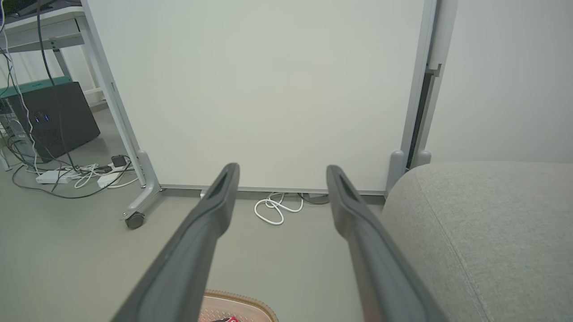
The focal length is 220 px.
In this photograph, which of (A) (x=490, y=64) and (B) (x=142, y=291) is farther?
(A) (x=490, y=64)

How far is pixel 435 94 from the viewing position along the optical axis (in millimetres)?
614

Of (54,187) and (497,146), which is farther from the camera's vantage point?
(54,187)

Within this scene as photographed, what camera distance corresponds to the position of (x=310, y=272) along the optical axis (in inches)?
24.56

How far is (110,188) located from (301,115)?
107.0 centimetres

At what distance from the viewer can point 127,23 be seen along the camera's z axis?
65.0 centimetres

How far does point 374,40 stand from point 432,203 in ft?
1.485

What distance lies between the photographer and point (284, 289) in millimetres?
587

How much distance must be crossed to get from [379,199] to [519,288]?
694 mm

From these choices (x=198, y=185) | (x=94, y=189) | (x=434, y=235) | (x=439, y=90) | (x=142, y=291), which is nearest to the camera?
(x=142, y=291)

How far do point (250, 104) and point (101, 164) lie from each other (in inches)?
50.24

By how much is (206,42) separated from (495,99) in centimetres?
84.9

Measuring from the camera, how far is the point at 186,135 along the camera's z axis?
0.812 meters

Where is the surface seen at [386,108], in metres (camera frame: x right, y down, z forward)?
(0.304, -0.155, 0.657)

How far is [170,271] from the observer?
5.9cm

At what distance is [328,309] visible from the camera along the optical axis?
0.532m

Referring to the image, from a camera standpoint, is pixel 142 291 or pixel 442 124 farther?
pixel 442 124

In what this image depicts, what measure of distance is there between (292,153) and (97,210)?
2.983 ft

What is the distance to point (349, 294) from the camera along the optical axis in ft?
1.845

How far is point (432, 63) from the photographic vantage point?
58.3 cm

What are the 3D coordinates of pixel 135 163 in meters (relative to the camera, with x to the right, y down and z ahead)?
(-0.725, 0.017, 1.046)

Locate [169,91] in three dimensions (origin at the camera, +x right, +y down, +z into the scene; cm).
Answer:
(-39.3, -23.3, 73.7)

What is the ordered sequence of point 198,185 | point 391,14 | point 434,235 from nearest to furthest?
point 434,235 < point 391,14 < point 198,185
